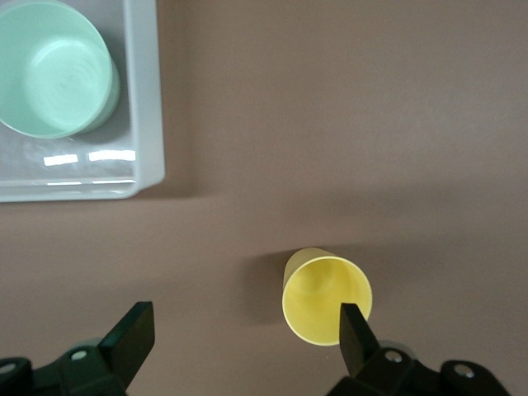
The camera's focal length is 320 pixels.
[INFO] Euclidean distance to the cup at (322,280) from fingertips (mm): 188
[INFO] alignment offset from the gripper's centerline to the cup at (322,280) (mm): 69 to the right, then 36 down
